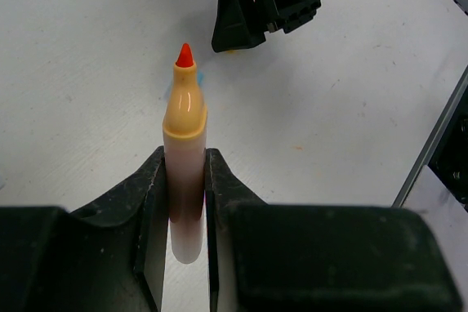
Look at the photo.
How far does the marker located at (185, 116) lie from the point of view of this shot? 10.2 centimeters
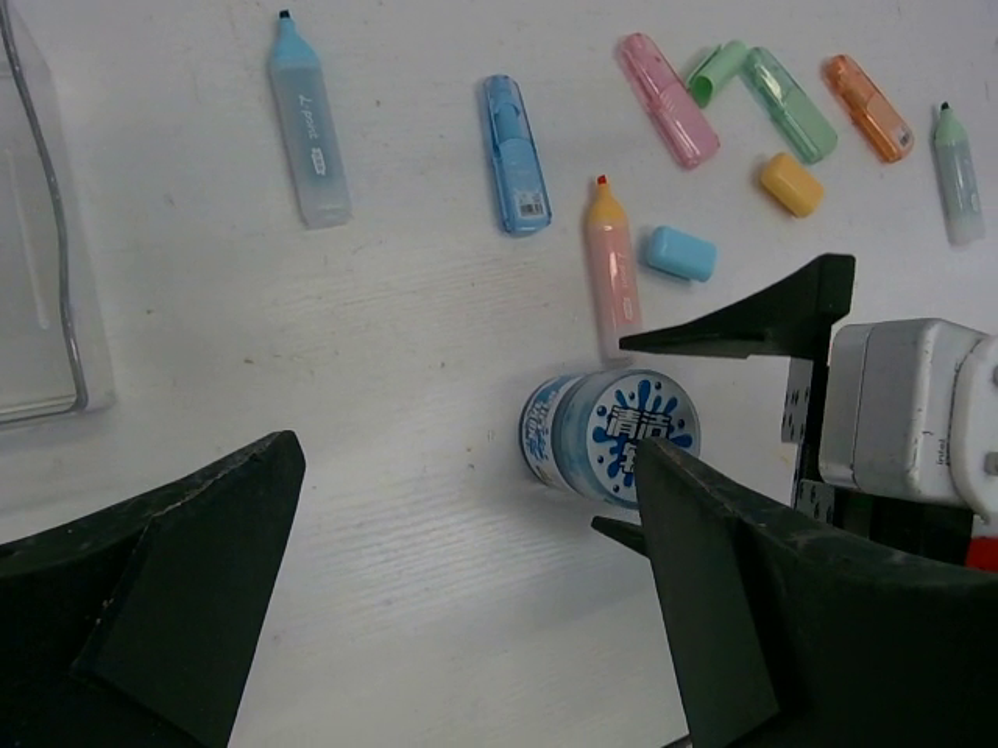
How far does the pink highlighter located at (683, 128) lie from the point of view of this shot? 35.9 centimeters
